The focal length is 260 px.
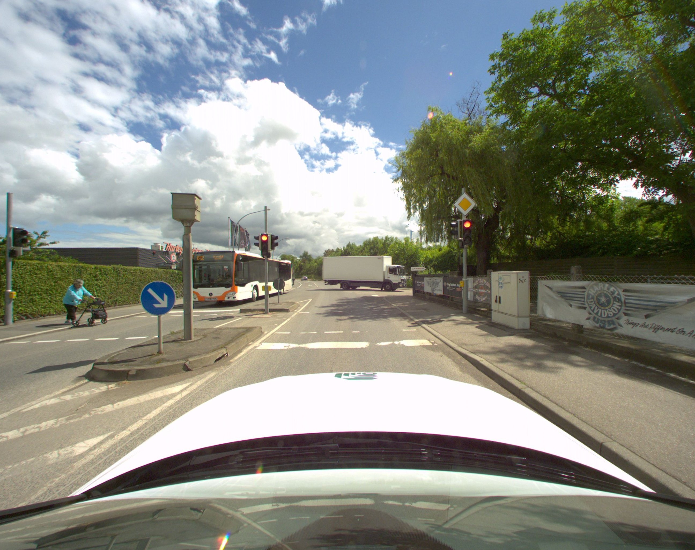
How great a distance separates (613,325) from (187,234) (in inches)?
316

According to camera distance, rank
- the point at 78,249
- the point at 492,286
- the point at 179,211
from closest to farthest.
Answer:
1. the point at 179,211
2. the point at 492,286
3. the point at 78,249

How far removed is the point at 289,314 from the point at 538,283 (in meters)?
7.94

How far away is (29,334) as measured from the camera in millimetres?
7253

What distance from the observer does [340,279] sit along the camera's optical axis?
28.3m

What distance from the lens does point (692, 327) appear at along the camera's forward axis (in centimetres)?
326

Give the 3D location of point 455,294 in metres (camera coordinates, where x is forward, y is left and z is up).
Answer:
(10.55, -4.20, -0.84)

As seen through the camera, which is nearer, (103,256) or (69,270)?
(69,270)

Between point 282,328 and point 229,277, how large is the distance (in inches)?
352

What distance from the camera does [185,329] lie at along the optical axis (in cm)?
673

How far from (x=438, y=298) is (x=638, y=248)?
10.4 m

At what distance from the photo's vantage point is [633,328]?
3.97 metres

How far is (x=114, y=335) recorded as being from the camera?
283 inches

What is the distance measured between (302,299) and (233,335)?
36.4 feet

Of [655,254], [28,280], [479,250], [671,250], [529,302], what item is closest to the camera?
[529,302]

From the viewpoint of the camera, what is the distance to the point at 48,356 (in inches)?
209

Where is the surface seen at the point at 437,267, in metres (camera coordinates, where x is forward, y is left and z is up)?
(36.25, -11.83, 0.80)

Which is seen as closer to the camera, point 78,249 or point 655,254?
point 655,254

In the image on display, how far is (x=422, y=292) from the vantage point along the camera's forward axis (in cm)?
1550

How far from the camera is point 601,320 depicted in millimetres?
4431

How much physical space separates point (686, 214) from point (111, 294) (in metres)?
24.7

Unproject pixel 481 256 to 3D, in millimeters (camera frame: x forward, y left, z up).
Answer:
(19720, -9803, 1257)

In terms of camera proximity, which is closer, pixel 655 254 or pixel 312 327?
pixel 312 327
